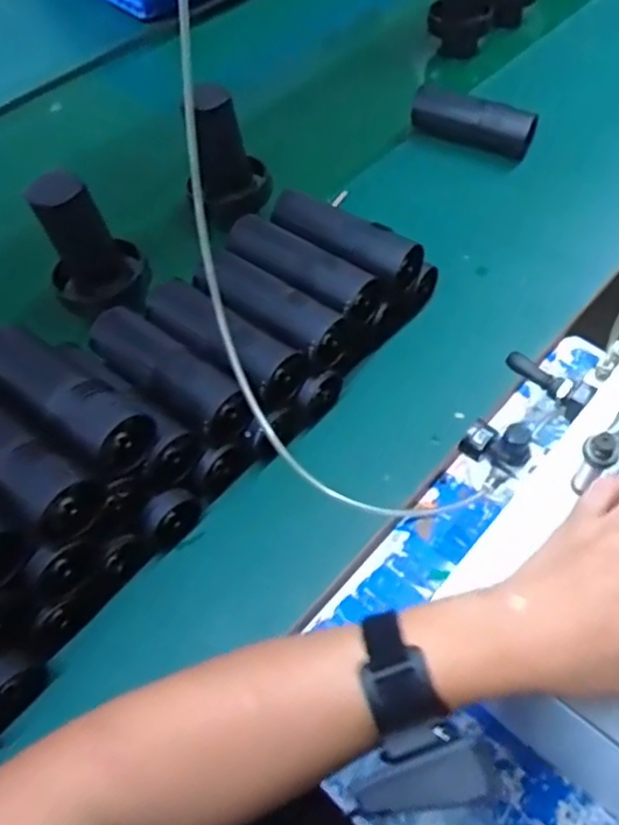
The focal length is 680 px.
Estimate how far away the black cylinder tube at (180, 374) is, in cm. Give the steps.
Edge pixels: (95, 321), (244, 425)
Real span ≈ 16.3 cm
Span in pixels = √((244 − 95)² + (425 − 321)²) = 182 px
Distance from the camera = focal length × real span / span in pixels = 680 × 16.3 / 182 = 60.9 cm
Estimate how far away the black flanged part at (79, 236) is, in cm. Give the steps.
Edge pixels: (48, 172), (94, 318)
Real span ≈ 15.4 cm
Span in pixels = √((94 − 48)² + (318 − 172)²) = 153 px
Distance from the camera = focal length × real span / span in pixels = 680 × 15.4 / 153 = 68.4 cm
